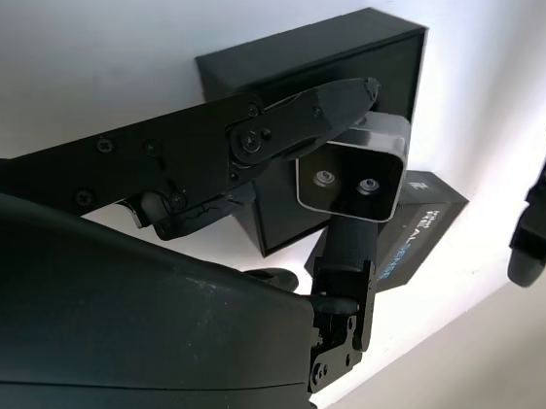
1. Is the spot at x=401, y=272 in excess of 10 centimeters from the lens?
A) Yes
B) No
A
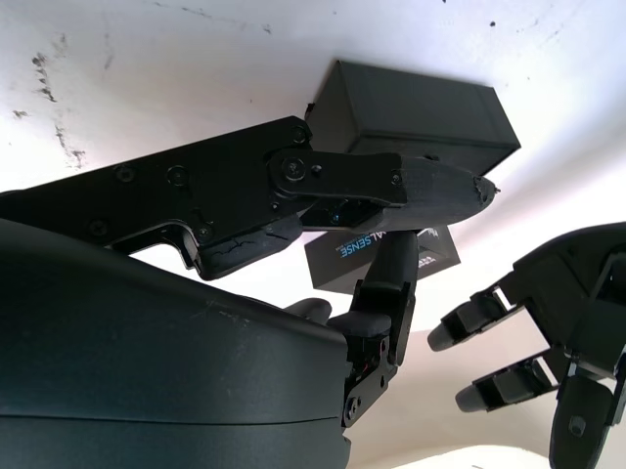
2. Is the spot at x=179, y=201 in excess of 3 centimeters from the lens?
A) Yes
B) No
A
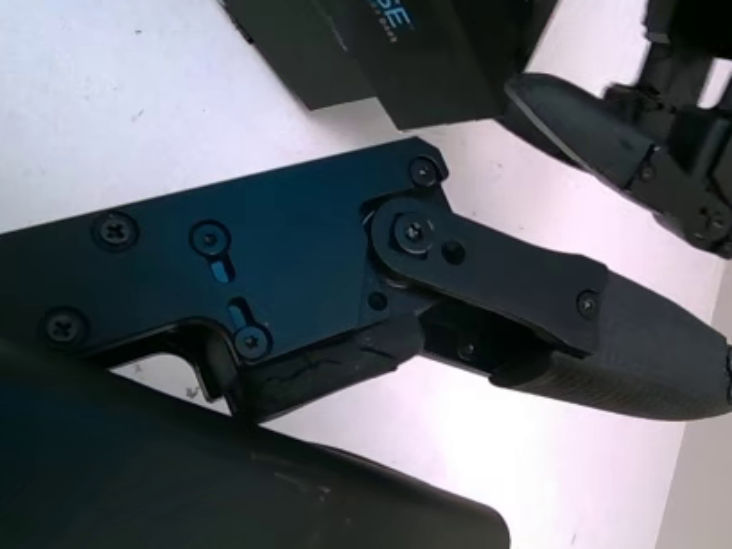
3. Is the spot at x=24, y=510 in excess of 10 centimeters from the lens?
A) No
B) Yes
A
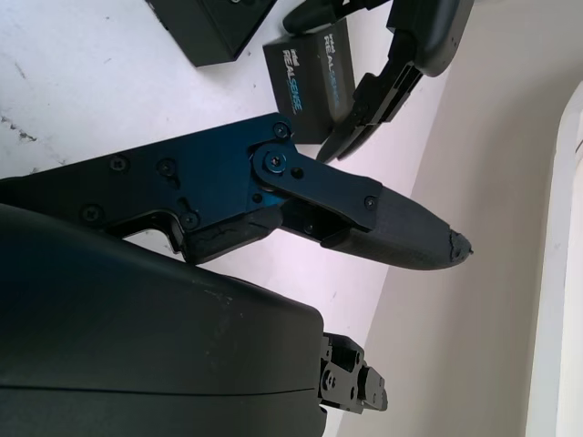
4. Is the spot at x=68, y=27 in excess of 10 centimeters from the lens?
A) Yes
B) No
A
